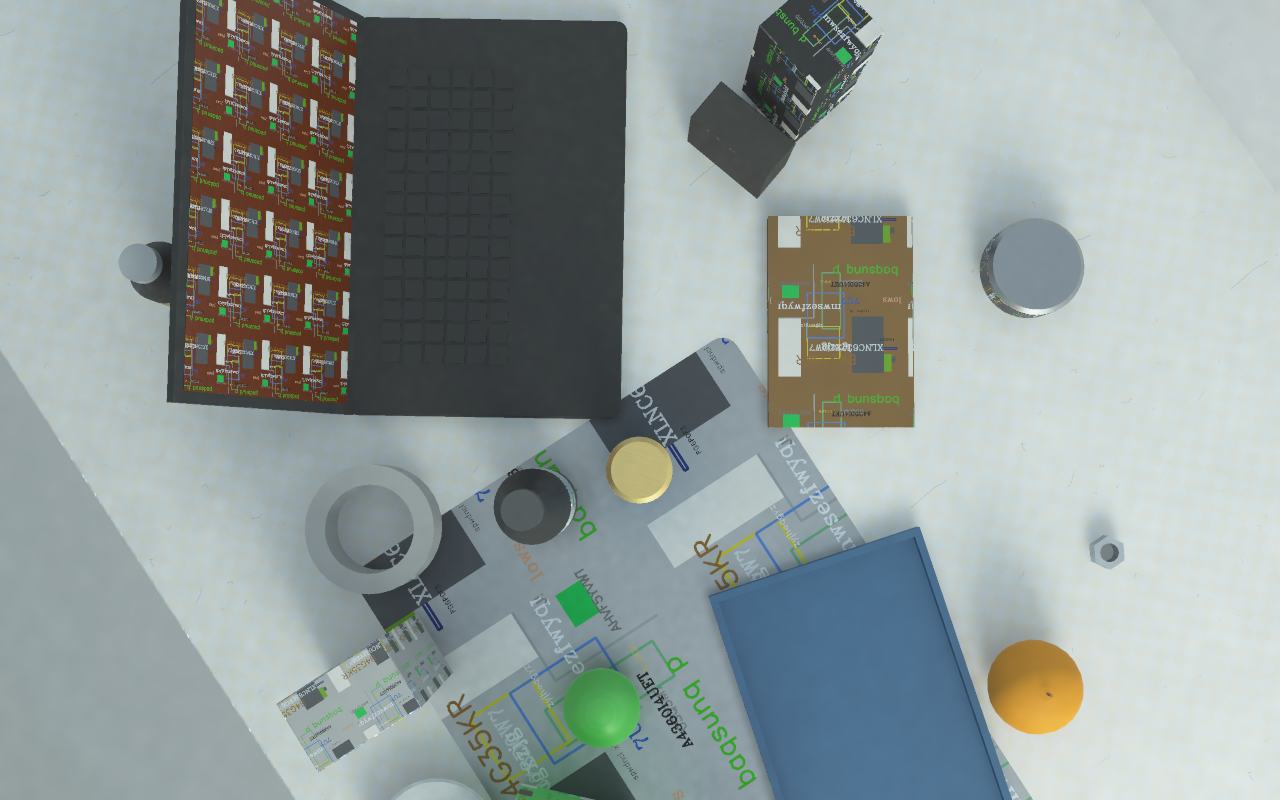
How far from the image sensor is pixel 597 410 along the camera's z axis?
120.7 cm

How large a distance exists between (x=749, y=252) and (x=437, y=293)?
281 mm

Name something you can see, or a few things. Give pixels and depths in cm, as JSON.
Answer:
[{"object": "can", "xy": [639, 470], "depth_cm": 108.3}]

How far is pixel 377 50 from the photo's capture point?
1223mm

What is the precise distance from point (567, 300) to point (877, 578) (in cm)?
36.8

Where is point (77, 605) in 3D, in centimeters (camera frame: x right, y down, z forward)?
(-58.9, 21.5, 143.3)

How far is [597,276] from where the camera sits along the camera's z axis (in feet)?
3.980

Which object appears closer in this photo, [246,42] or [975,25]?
[246,42]

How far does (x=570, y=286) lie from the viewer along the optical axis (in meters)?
1.213

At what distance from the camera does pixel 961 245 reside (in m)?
1.227

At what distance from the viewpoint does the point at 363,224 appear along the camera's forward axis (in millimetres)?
1215

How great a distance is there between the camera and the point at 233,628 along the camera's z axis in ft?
3.970

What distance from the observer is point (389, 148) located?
1218 millimetres

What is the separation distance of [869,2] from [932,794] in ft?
2.325

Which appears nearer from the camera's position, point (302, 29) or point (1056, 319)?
point (302, 29)

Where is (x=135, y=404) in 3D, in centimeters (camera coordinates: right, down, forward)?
(-45.0, 0.4, 122.0)

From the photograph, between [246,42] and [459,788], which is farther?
[459,788]

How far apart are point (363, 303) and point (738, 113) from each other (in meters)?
0.368
